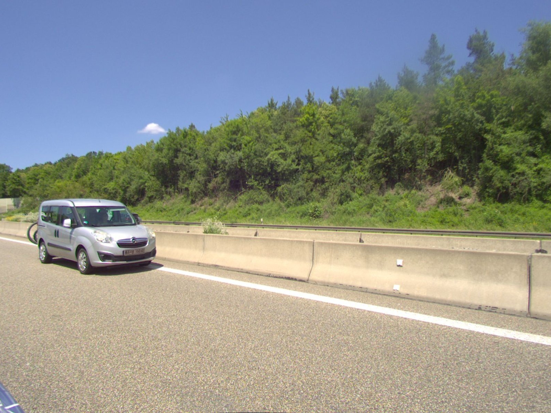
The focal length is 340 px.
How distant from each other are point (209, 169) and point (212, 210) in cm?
882

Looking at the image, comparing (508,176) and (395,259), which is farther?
(508,176)

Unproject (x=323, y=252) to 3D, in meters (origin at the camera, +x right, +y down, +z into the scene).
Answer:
(0.94, 0.89, 6.90)

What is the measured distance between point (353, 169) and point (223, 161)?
64.8ft

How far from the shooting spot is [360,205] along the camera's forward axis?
117 ft

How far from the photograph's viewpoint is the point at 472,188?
31970 millimetres

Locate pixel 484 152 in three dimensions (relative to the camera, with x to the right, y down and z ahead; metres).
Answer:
(18.53, -4.67, 31.66)

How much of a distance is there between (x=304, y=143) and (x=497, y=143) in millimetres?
21292

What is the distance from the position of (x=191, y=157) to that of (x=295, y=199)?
75.9 ft

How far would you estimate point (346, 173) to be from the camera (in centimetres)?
3893

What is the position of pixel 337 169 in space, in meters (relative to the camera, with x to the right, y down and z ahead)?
(6.97, -4.11, 39.20)

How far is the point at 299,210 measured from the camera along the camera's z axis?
39287 millimetres

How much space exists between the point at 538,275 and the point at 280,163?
38045 millimetres

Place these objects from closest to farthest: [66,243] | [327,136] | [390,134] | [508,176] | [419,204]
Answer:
[66,243] → [508,176] → [419,204] → [390,134] → [327,136]

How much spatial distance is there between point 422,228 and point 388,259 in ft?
75.9

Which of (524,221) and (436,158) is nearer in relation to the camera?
(524,221)

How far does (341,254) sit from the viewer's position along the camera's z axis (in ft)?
21.9

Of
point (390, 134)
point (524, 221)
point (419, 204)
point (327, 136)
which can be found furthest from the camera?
point (327, 136)

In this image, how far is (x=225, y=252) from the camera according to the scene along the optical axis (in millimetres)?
8662

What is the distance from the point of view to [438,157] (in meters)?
33.1

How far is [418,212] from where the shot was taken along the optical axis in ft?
102

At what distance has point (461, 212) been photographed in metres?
28.7

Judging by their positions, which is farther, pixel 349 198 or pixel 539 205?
pixel 349 198
